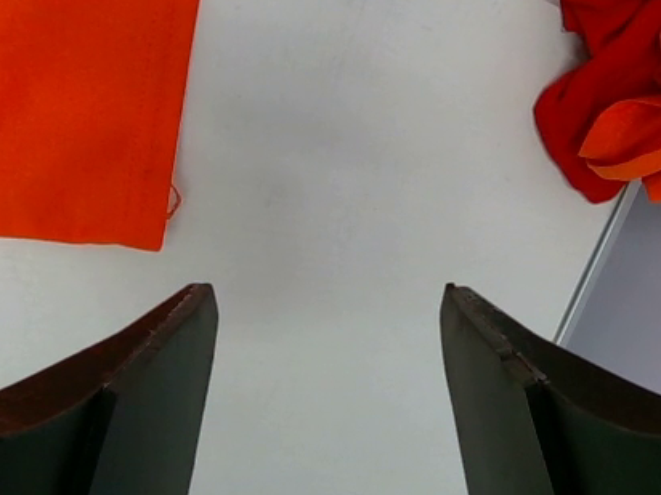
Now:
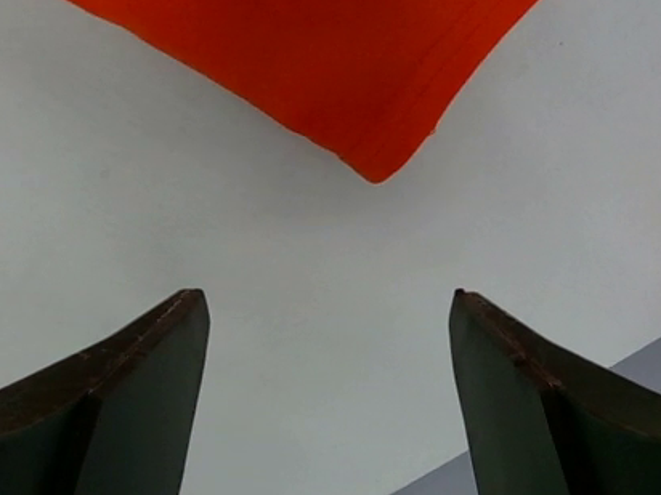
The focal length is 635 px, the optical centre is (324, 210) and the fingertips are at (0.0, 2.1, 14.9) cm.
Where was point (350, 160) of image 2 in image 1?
[129, 243]
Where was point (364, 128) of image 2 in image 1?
[123, 216]
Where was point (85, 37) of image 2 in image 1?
out of view
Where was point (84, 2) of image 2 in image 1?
out of view
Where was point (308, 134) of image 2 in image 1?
[92, 241]
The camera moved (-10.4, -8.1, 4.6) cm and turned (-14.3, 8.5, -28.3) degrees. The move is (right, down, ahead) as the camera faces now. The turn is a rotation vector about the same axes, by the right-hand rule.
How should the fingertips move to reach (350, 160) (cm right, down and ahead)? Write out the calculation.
Same point in image 1: (129, 243)
Lens distortion: small
Corrected for the turn = (129, 243) rotated by (14.3, -8.5, 28.3) degrees = (63, -46)
Parallax in x = 63 - 350 = -287 px
Pixels from centre = 63 - 324 = -261 px
Depth = (focal length × move right - pixels from centre × move ahead) / parallax = (635 × (-10.4) - (-261) × 4.6) / (-287) = (-6604 - (-1200.6)) / (-287) = -5403.4 / (-287) = 18.8 cm
Right of the camera = (x - centre x) × depth / focal length = (350 - 324) × 18.8 / 635 = 0.8 cm
Down from the camera = (y - centre y) × depth / focal length = (160 - 210) × 18.8 / 635 = -1.5 cm
From the fingertips = (right, down, depth) - fingertips = (0.8, -1.5, 18.8) - (0.0, 2.1, 14.9) = (0.8, -3.6, 3.9) cm
Would the fingertips close on that exact spot? no
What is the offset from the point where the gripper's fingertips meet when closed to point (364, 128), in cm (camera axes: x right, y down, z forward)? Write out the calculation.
Same point in image 1: (123, 216)
Lens distortion: small
Corrected for the turn = (123, 216) rotated by (14.3, -8.5, 28.3) degrees = (69, -77)
Parallax in x = 69 - 364 = -295 px
Pixels from centre = 69 - 324 = -255 px
Depth = (focal length × move right - pixels from centre × move ahead) / parallax = (635 × (-10.4) - (-255) × 4.6) / (-295) = (-6604 - (-1173)) / (-295) = -5431 / (-295) = 18.4 cm
Right of the camera = (x - centre x) × depth / focal length = (364 - 324) × 18.4 / 635 = 1.2 cm
Down from the camera = (y - centre y) × depth / focal length = (128 - 210) × 18.4 / 635 = -2.4 cm
From the fingertips = (right, down, depth) - fingertips = (1.2, -2.4, 18.4) - (0.0, 2.1, 14.9) = (1.2, -4.5, 3.5) cm
Would the fingertips close on that exact spot? no
